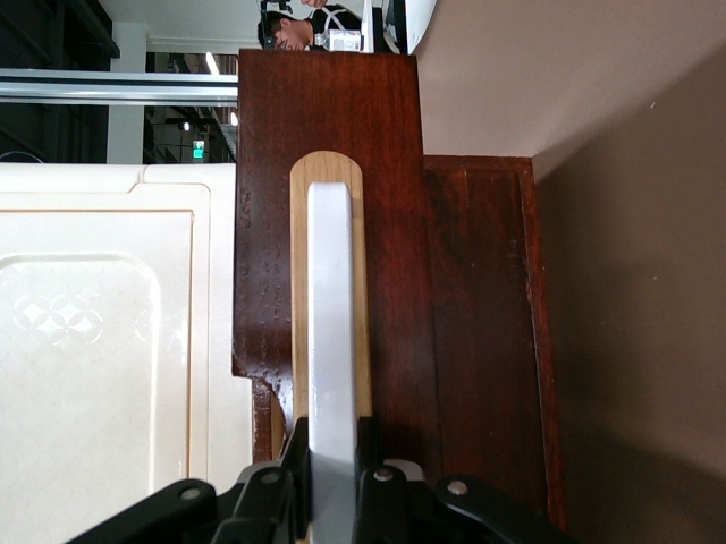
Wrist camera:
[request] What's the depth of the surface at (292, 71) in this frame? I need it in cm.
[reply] About 18.4 centimeters.
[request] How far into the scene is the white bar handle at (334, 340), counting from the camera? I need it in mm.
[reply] About 144 millimeters.
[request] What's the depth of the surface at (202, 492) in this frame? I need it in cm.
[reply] About 10.7 centimeters.
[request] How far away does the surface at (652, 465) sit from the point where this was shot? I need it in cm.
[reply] About 20.5 centimeters.
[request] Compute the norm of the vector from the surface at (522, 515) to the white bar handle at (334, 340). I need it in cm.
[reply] About 7.3 centimeters.
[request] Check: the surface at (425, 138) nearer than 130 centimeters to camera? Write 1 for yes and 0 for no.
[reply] 1
